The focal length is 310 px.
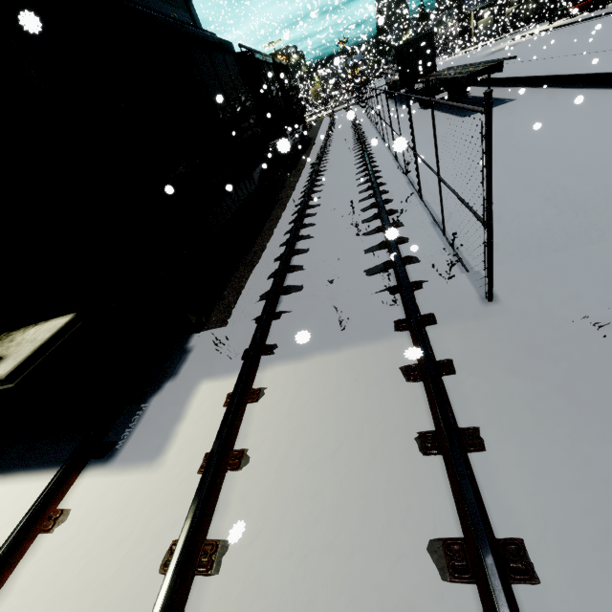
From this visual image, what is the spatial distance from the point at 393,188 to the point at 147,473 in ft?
25.5

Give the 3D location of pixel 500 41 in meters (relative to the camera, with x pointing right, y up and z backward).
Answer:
(30.64, 41.64, -48.19)

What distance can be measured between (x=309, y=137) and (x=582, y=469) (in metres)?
28.2

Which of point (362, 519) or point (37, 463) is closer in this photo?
point (362, 519)

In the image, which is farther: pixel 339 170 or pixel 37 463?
pixel 339 170

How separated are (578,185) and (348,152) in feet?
34.1

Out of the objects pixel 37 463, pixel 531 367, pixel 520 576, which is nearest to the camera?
pixel 520 576

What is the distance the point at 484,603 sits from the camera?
167cm

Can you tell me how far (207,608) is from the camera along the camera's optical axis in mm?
2084

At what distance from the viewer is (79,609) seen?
2.35m

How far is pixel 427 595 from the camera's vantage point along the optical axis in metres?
1.78

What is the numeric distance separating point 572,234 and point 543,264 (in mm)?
1423

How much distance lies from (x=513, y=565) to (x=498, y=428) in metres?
0.88

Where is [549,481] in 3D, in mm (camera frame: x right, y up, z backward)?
(1601, -1155, -2014)

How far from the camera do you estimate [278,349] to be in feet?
13.4

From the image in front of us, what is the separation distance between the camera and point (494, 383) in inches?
105

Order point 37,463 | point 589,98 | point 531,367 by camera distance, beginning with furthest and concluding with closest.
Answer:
1. point 589,98
2. point 37,463
3. point 531,367

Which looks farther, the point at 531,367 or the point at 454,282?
the point at 454,282

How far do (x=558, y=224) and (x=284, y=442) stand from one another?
5.31m

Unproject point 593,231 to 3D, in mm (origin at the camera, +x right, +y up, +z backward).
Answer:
(4303, 1110, -4582)

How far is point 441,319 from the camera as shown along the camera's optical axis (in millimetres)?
3529

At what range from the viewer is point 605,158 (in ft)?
20.9

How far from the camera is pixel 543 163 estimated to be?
23.4 feet
